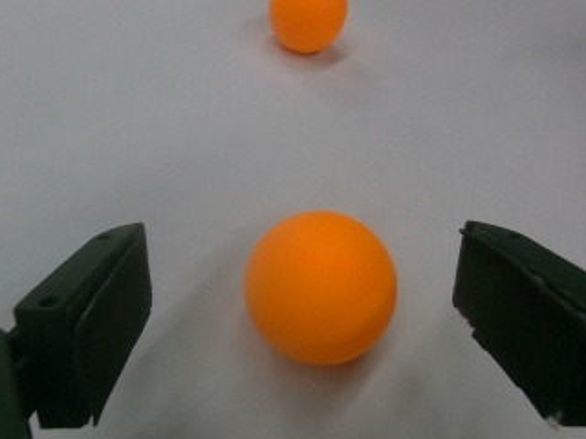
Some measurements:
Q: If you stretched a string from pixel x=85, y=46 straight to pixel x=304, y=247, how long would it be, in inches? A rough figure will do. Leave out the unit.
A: 7
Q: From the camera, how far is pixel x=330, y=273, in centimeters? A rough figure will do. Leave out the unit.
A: 9
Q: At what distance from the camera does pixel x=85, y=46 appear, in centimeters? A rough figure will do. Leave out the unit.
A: 19
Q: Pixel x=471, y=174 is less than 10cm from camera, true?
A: No
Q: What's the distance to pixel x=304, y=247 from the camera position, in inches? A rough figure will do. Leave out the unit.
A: 4
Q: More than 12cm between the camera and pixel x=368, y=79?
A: Yes
